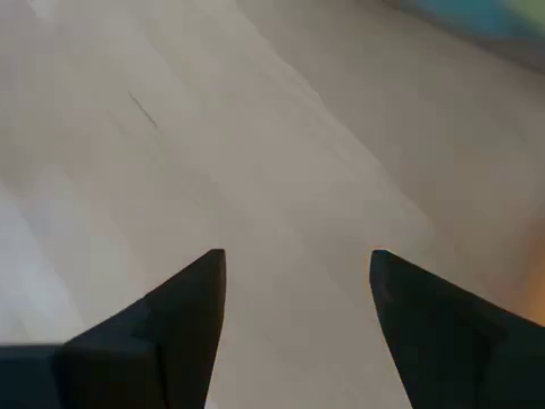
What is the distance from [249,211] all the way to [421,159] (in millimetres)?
84

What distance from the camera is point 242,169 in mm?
188

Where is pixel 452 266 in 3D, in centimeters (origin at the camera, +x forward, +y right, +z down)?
(15.4, 7.5, 2.6)

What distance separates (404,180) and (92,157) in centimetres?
17.9

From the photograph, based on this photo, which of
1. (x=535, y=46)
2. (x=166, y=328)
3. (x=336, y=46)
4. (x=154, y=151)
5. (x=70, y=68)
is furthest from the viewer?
(x=70, y=68)

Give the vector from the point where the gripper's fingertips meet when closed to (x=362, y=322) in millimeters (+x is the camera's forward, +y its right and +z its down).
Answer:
(58, 31, 35)

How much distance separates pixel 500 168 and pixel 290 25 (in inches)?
4.47

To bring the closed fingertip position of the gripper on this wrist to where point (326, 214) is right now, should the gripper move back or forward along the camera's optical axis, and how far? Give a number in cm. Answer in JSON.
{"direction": "forward", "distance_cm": 6.4}

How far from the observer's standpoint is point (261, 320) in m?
0.185

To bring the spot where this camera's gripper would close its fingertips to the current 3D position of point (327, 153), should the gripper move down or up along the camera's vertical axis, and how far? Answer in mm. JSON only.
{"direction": "up", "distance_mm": 42}

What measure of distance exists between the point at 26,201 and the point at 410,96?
24.3 centimetres

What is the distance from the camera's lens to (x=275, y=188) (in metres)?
0.182

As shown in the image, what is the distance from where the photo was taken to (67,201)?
23.1 cm

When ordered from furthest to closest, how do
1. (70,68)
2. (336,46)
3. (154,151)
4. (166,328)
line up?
(70,68) > (154,151) > (336,46) > (166,328)

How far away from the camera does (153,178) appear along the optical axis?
0.681 ft

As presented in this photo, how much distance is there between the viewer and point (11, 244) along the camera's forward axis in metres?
0.250

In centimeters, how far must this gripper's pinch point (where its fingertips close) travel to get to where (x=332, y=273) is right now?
6.7

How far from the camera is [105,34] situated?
21.9 cm

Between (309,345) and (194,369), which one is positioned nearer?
(194,369)

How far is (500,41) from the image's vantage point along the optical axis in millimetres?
146

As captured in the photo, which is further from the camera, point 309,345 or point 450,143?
point 309,345

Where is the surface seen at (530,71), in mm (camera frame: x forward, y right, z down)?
(143, 101, -52)

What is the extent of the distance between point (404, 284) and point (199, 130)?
0.468 feet

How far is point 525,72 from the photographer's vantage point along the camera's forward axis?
0.144 m

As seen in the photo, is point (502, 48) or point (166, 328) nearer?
point (166, 328)

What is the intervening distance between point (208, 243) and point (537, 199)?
0.148m

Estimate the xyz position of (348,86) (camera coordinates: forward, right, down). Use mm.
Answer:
(168, 34, -53)
